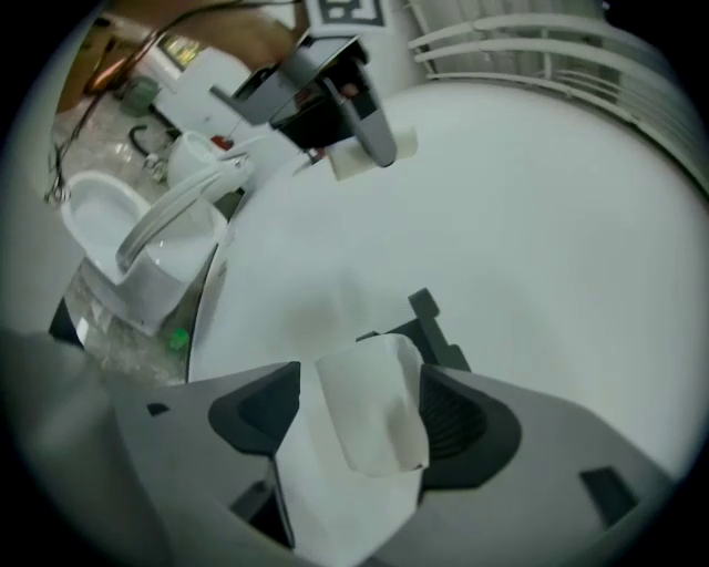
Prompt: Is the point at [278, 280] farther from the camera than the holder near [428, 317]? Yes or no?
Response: yes

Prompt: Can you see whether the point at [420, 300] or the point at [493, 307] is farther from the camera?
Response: the point at [493, 307]

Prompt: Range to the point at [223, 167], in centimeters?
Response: 73.5 cm

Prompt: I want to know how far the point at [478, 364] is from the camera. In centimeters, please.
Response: 16.4 cm

